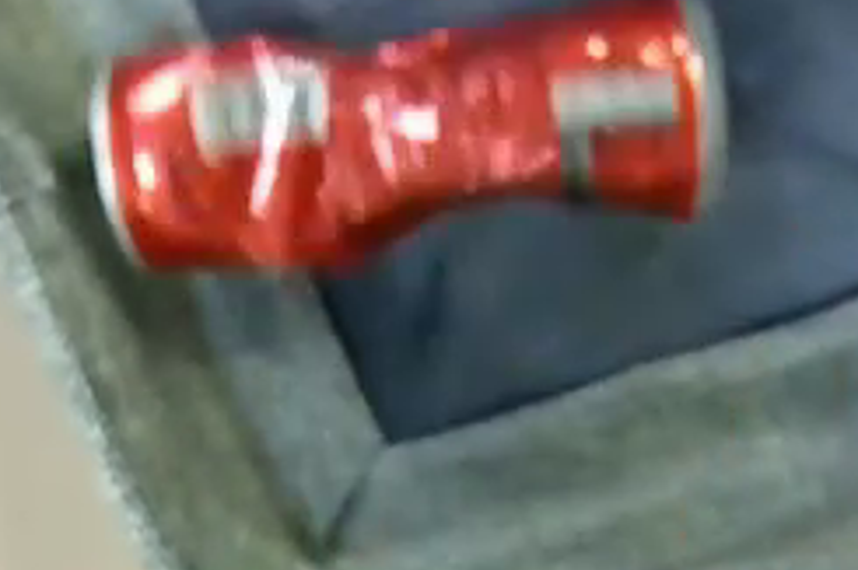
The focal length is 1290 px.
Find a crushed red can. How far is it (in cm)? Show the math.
Location: (253, 148)
Opposite edges: (95, 173), (722, 106)
Size in pixels = √((722 − 95)² + (173 − 106)²) = 631 px
Actual size ≈ 12.8 cm
Depth = focal length × actual size ÷ size in pixels = 1290 × 12.8 ÷ 631 = 26.2 cm
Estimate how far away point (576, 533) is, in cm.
30.8
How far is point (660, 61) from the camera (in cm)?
23.3
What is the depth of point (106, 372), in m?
0.264
